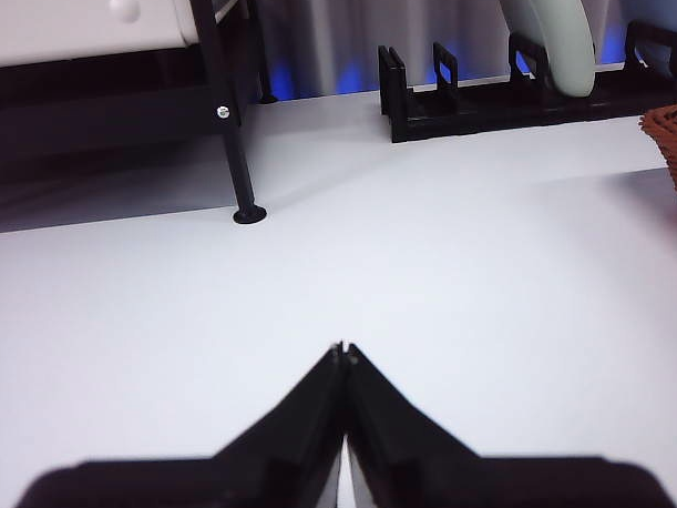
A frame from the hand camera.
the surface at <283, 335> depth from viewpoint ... 30.2 cm
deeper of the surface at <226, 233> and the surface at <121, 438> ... the surface at <226, 233>
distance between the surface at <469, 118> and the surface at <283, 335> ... 35.9 cm
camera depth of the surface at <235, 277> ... 35.9 cm
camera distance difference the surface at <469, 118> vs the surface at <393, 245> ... 17.2 cm
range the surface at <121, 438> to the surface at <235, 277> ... 13.6 cm
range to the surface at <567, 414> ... 23.6 cm
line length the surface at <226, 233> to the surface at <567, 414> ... 28.4 cm
